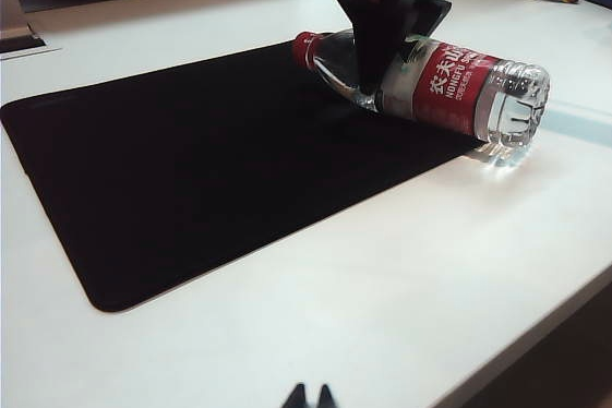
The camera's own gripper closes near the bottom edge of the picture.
### Would the hand remain short of the bottle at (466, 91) following a 700 mm forward move along its axis?
[1] No
[2] Yes
1

### Determine the left-right offset of the bottle from the fingertips.
[1] left 86 mm
[2] right 86 mm
2

